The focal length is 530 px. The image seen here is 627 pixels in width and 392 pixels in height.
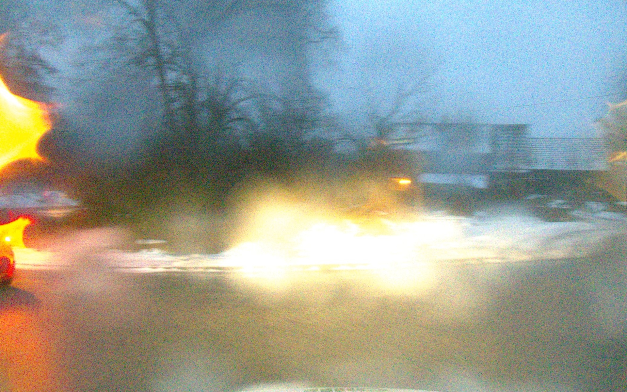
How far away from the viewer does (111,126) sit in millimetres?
23911

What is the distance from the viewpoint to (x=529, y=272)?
32.0 feet

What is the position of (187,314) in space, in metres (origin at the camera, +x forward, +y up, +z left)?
(7.56, -1.66, 1.87)

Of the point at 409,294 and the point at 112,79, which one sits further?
the point at 112,79

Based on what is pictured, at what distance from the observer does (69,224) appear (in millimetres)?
18593

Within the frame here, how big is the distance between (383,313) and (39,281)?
754 cm

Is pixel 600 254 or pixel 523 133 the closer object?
pixel 600 254

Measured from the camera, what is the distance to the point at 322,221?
16174 millimetres

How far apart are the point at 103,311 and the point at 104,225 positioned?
11.0 m

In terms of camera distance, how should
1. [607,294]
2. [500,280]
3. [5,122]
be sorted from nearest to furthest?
[607,294], [500,280], [5,122]

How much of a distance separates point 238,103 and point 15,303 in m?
20.2

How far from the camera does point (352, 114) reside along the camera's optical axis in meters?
24.7

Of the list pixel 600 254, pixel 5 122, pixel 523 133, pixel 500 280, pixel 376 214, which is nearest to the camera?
pixel 500 280

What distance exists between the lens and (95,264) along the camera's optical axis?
48.0 feet

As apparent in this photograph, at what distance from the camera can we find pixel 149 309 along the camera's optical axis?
793cm

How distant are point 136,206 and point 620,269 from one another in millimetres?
14314

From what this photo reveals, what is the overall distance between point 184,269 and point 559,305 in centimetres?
905

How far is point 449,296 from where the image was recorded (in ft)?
25.6

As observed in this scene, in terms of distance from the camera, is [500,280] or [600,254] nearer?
[500,280]

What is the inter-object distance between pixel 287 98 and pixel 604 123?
3335 cm

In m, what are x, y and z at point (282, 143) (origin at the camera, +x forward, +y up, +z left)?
(28.56, 2.56, 1.95)

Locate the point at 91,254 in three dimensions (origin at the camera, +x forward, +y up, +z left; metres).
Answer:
(16.92, -1.90, 7.29)

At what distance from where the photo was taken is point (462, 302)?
7.39 meters
